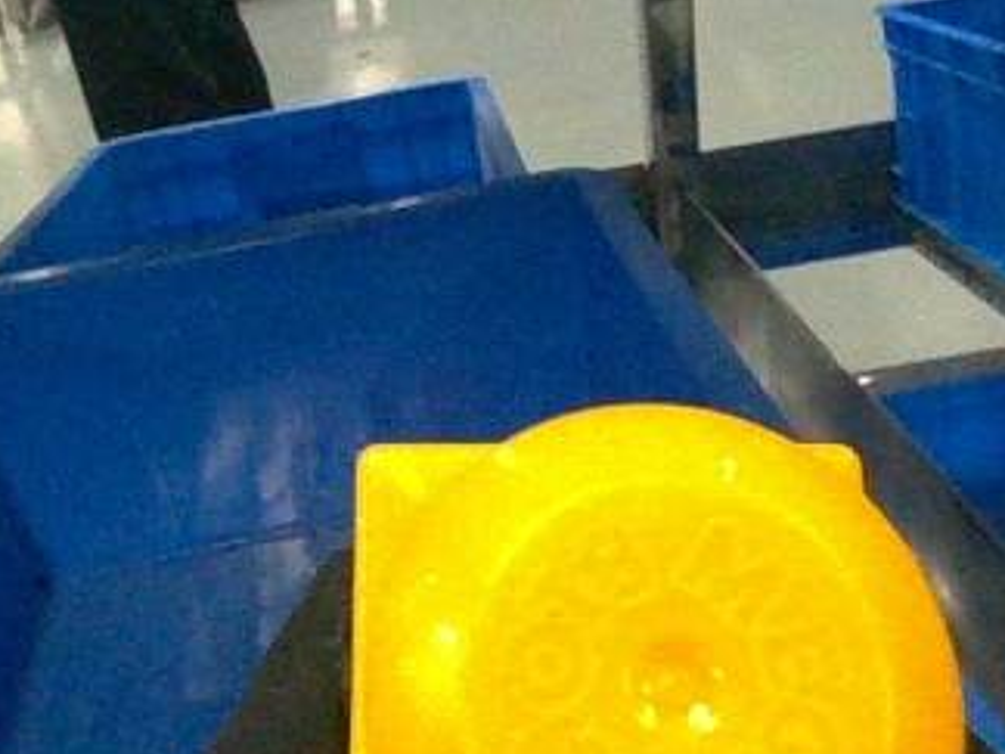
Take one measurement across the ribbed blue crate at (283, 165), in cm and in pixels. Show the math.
Actual span ≈ 32.9 cm
Edges: (34, 212), (504, 125)
Apparent span = √((504 - 34)² + (212 - 125)²) = 478 px
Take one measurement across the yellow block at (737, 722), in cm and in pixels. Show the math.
Actual span ≈ 3.1 cm
Edges: (355, 722), (963, 722)
Apparent span = 963 - 355 = 608 px
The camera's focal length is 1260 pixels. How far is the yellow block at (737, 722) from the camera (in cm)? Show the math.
Distance from the camera = focal length × actual span / apparent span = 1260 × 3.1 / 608 = 6.4 cm
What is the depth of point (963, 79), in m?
0.856
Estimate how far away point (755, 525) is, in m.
0.064
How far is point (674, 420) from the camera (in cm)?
7.2
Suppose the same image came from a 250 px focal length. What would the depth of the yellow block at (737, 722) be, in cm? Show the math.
Distance from the camera = focal length × actual span / apparent span = 250 × 3.1 / 608 = 1.3 cm
